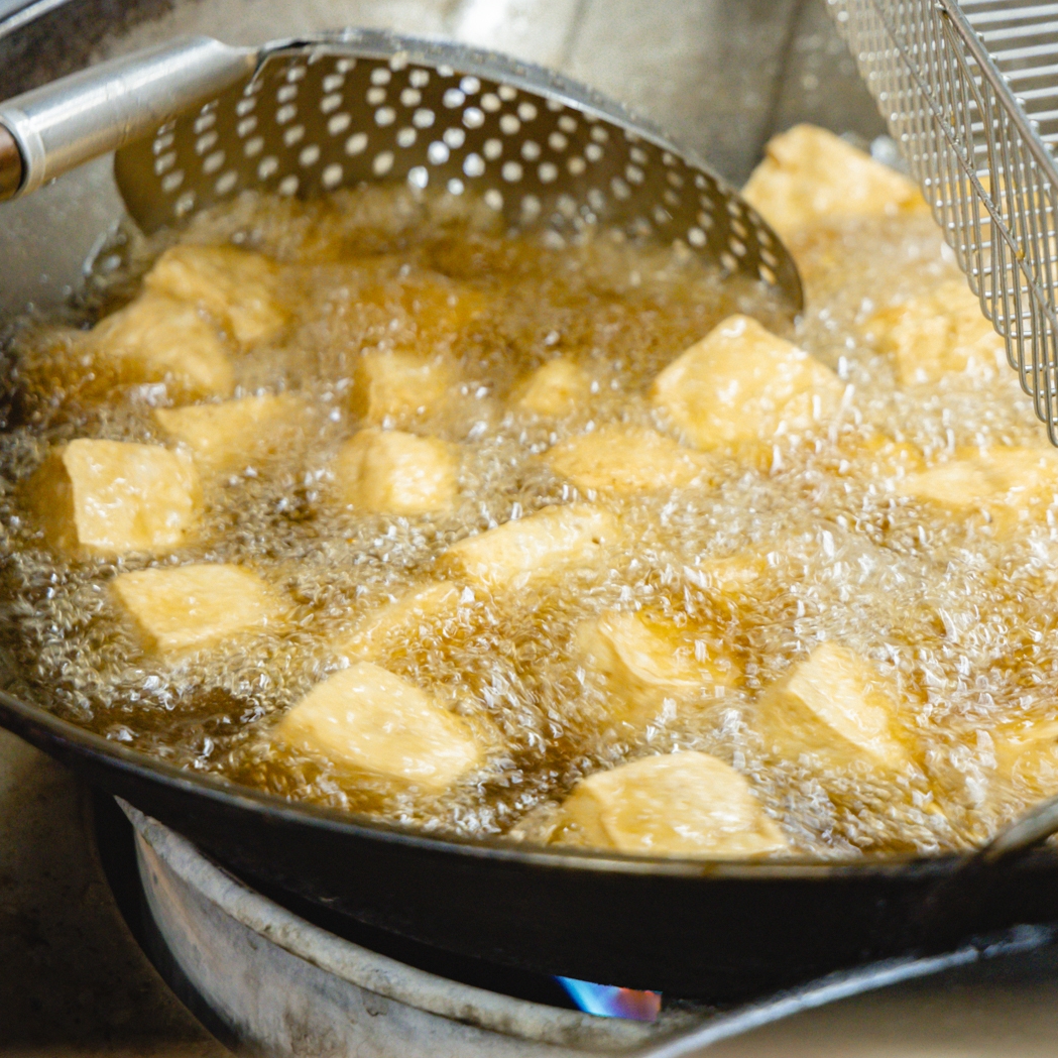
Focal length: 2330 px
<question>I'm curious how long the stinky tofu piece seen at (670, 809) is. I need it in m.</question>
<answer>0.057 metres.</answer>
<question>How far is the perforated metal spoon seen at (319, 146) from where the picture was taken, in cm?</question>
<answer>84.3 centimetres.</answer>
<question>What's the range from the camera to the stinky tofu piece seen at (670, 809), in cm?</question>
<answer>62.1 centimetres.</answer>
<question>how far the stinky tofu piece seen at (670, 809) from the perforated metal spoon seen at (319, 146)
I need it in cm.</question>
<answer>32.6 centimetres.</answer>
